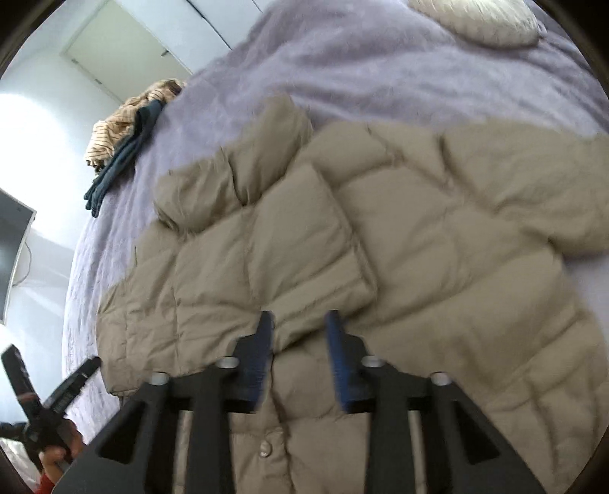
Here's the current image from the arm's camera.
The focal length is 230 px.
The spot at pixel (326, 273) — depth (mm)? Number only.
174
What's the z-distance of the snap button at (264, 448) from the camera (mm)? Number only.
135
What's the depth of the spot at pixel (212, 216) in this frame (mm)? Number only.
263
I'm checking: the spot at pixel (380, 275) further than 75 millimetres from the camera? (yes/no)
Yes
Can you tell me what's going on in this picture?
A black gripper is held over a khaki padded jacket, partly folded over itself, on a bed with a greyish-lavender cover, while a hand holds another dark gripper-like tool at the lower left.
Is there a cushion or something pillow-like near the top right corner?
Yes, a pale one.
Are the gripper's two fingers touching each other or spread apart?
Spread apart.
